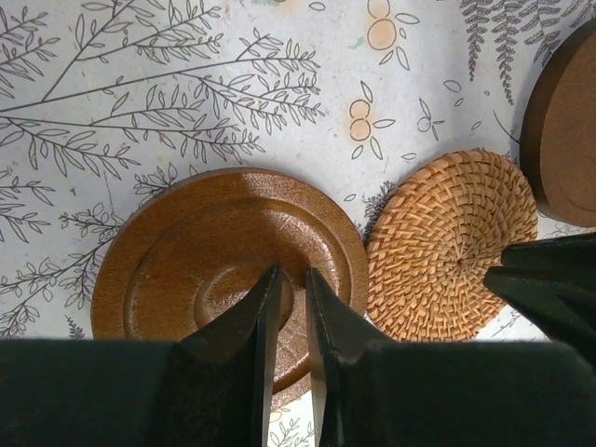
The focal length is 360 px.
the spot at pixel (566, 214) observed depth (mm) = 191
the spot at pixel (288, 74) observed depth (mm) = 132
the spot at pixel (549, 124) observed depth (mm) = 170
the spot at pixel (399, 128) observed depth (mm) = 154
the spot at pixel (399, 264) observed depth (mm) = 169
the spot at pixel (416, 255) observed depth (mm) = 172
